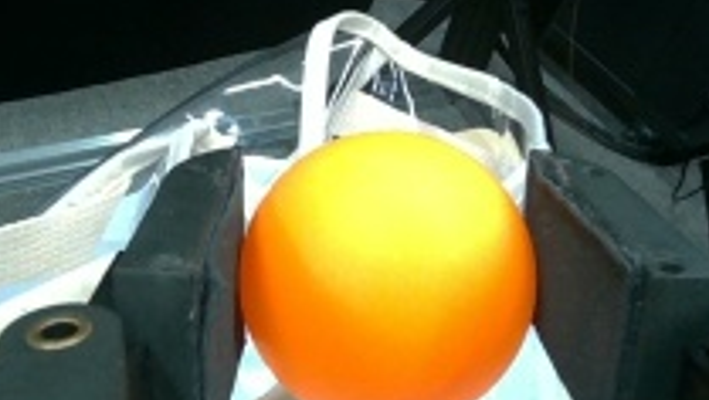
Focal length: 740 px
### What's the depth of the spot at (117,167) in this frame? Roughly is fine.
27 centimetres.

### Need depth of the spot at (32,238) from the camera. Roughly is fine.
23 centimetres.

### The spot at (25,116) and the spot at (510,310): which is further from the camera?
The spot at (25,116).

